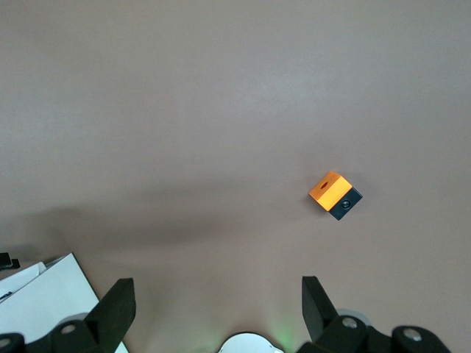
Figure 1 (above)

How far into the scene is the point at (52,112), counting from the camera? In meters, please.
0.633
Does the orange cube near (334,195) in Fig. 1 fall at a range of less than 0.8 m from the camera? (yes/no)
yes
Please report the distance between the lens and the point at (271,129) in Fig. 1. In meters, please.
0.631
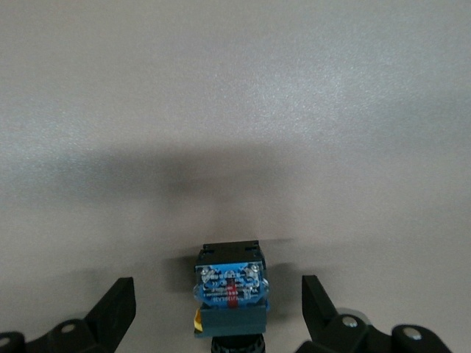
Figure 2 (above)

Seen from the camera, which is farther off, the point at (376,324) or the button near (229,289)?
point at (376,324)
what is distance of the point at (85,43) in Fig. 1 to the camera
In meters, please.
0.607
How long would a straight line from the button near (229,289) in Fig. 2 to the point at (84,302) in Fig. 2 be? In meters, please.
0.097
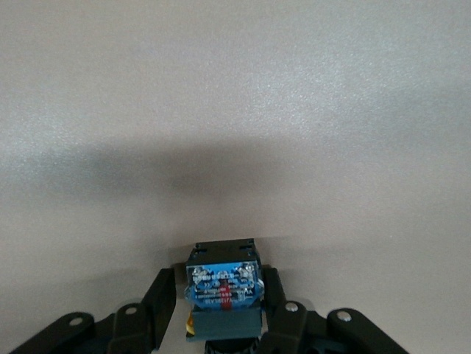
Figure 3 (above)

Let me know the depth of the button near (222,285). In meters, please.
0.121
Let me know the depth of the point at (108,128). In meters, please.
0.142
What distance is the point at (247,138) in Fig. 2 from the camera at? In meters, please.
0.149
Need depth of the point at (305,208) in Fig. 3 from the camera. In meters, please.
0.147
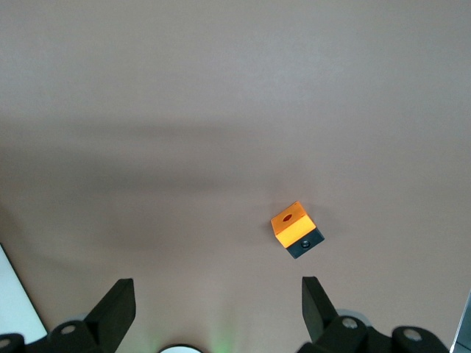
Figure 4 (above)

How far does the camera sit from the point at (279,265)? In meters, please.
0.638
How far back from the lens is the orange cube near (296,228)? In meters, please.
0.532
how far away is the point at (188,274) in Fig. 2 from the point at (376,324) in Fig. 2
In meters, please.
0.113
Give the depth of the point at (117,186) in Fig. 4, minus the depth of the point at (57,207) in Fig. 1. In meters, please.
-0.089
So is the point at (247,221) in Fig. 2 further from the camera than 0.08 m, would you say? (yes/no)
yes
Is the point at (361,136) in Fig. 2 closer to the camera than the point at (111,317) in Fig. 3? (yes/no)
no
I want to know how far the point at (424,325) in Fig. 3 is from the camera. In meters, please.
0.156
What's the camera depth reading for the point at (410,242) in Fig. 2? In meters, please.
0.155
